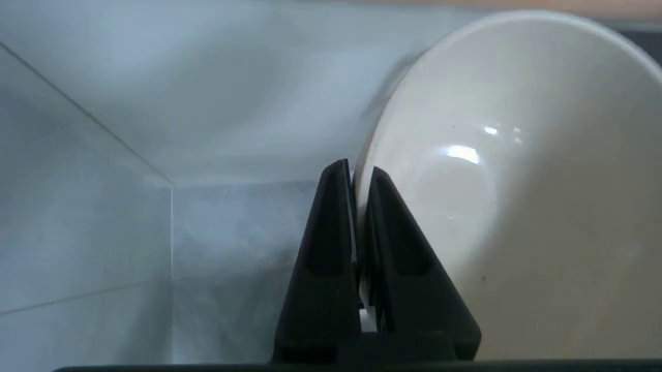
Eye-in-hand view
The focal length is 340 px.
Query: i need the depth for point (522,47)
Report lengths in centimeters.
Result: 12.6 centimeters.
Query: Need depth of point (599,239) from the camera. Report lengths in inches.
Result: 5.9 inches.
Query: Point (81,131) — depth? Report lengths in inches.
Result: 14.4 inches.
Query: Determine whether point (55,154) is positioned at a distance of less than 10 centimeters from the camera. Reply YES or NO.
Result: NO.
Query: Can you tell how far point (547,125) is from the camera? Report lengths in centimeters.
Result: 15.4 centimeters.
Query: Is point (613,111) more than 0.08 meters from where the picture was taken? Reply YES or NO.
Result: YES.
